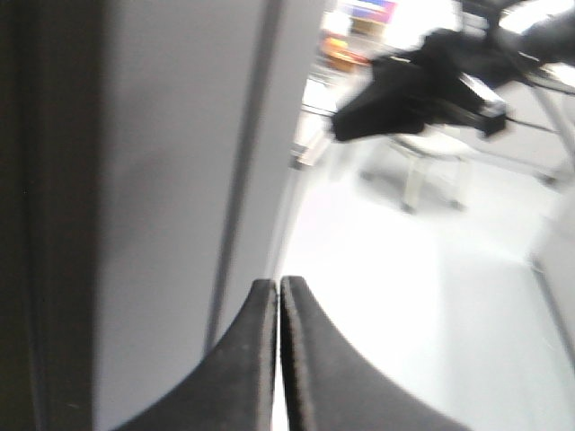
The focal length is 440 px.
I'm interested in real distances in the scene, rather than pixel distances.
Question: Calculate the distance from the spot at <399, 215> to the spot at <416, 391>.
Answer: Approx. 1.27 m

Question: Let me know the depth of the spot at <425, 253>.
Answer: Approx. 2.44 m

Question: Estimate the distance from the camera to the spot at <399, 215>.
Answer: Approx. 2.77 m

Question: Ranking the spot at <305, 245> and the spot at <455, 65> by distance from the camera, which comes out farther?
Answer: The spot at <305, 245>

